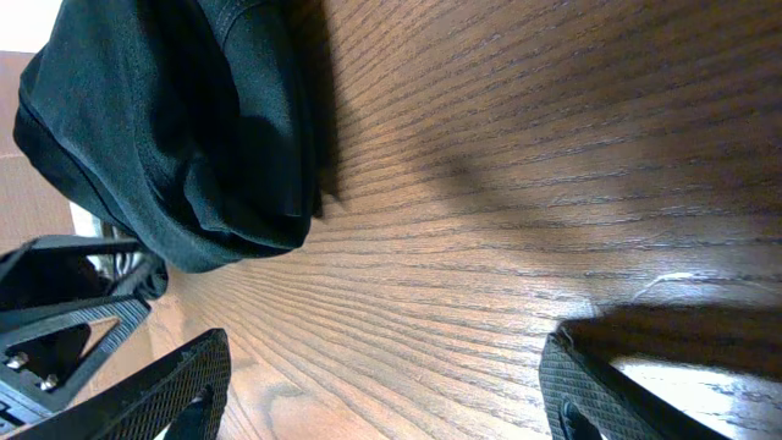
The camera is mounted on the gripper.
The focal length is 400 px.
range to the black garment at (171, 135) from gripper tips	4.4 in.
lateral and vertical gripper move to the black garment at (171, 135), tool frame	3.1 in to the left, 1.6 in up.
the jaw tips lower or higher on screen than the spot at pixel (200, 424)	Higher.
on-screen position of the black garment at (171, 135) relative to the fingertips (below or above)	Above.
